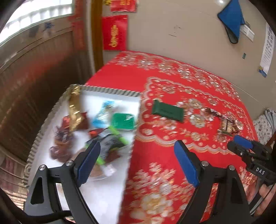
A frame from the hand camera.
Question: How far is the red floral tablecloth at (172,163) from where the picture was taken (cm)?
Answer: 20.1

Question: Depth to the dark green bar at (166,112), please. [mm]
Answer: 279

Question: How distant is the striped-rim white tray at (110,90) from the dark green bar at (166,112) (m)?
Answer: 0.164

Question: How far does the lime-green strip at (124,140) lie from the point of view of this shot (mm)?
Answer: 191

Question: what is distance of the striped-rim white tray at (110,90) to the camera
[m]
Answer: 0.280

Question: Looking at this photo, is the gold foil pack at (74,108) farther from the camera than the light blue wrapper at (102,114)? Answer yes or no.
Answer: No

